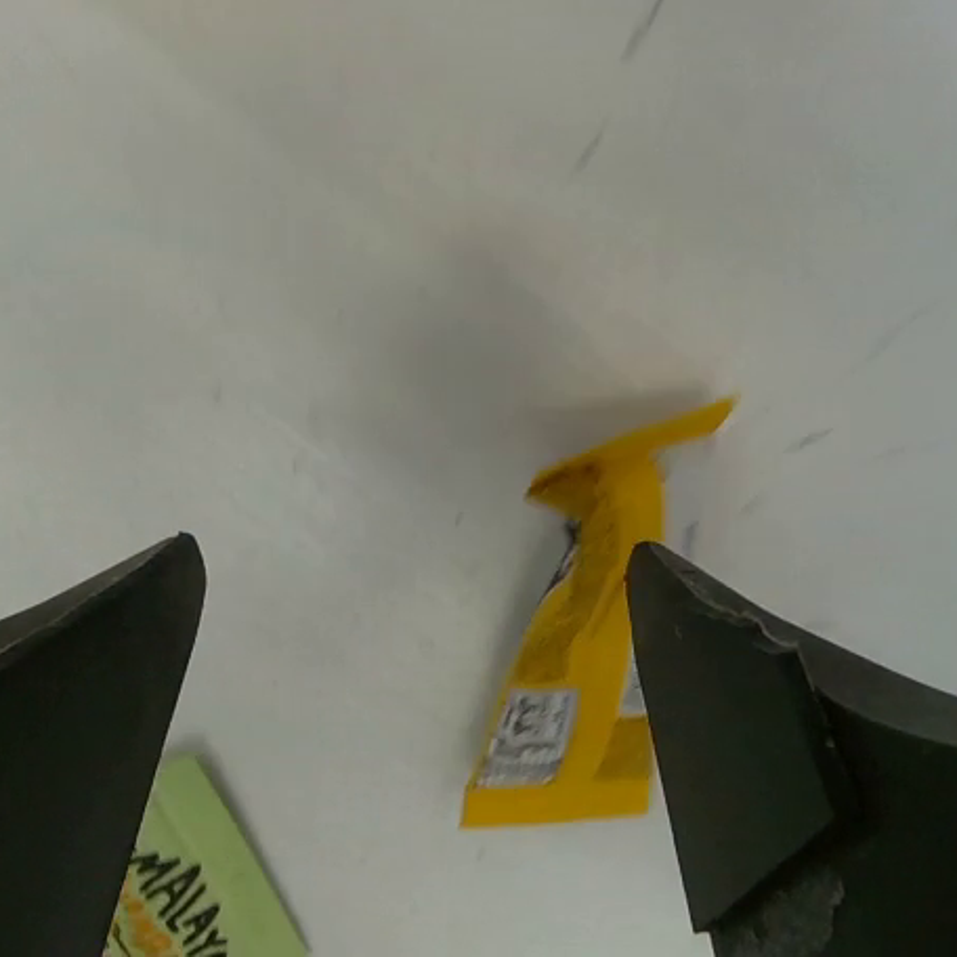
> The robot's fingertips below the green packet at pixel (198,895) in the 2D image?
No.
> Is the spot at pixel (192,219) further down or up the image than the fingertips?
In the image, the spot at pixel (192,219) appears further up.
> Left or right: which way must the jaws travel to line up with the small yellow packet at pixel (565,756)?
Right, I think.
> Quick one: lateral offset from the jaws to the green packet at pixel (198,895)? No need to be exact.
It's 8 cm to the left.
